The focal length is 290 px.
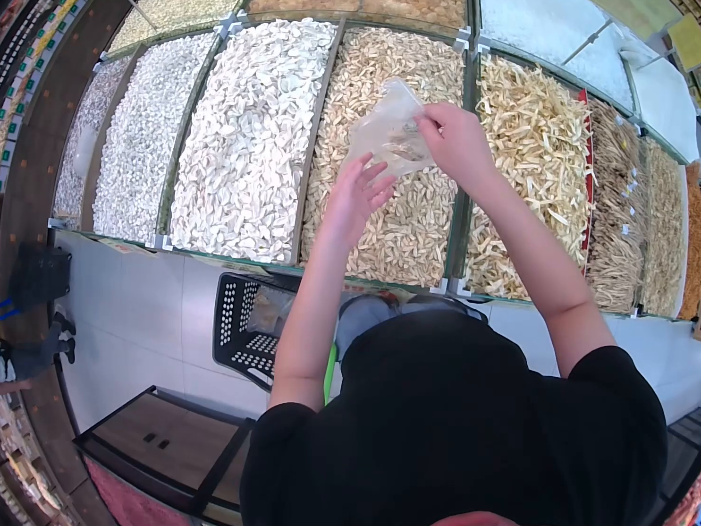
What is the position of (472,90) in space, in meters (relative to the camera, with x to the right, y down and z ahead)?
(0.351, -0.515, 0.700)

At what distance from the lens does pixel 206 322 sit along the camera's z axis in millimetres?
1521

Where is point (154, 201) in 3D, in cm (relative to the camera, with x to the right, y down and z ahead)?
(-56.6, -17.5, 68.5)

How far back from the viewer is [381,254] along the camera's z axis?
0.657 meters

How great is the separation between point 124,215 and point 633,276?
1.647m

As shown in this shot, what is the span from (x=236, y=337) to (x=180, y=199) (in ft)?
2.295

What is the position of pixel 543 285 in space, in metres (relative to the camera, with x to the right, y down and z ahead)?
(0.257, 0.030, 0.327)

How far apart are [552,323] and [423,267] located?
1.212 feet

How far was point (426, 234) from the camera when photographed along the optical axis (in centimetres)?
66.1

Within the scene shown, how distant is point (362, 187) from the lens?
0.488 meters

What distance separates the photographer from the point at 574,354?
27.4cm

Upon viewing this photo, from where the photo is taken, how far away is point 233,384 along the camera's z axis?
142.5 centimetres

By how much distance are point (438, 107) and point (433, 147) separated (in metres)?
0.055

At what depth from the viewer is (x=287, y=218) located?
2.128 feet

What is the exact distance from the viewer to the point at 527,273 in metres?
0.339

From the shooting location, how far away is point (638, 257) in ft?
2.027
